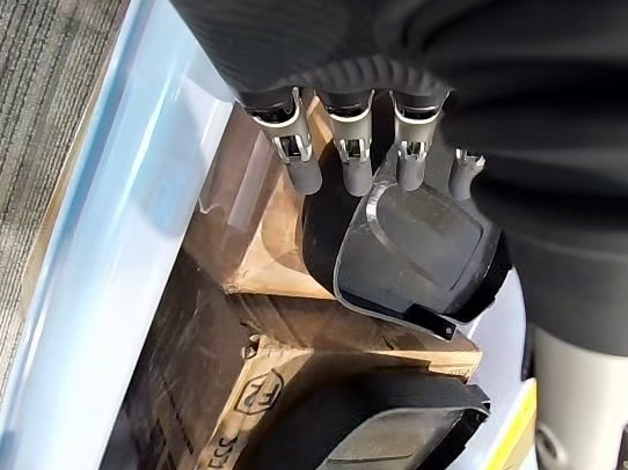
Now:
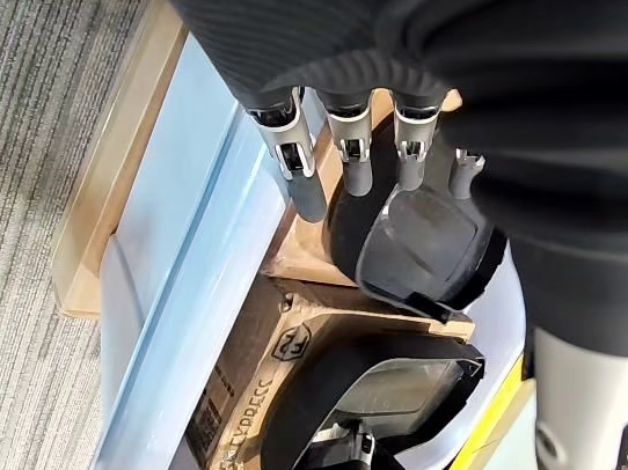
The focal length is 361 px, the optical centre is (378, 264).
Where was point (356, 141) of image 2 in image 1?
on the gripper
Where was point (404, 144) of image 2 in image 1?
on the gripper
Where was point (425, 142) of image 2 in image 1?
on the gripper
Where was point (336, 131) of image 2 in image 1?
on the gripper
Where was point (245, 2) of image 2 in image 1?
on the gripper
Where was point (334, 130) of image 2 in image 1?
on the gripper
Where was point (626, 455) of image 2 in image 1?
on the gripper
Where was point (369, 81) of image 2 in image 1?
on the gripper
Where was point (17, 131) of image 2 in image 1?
out of view
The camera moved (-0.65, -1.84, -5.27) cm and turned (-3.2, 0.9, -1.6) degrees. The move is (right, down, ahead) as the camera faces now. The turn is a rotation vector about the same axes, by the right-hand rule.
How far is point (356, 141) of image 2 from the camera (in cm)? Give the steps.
Match in image 1: it moves with the camera, so can't triangulate
Depth by eye: about 15.2 cm
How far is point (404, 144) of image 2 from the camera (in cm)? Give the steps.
Match in image 1: it moves with the camera, so can't triangulate
Depth by eye: about 15.8 cm
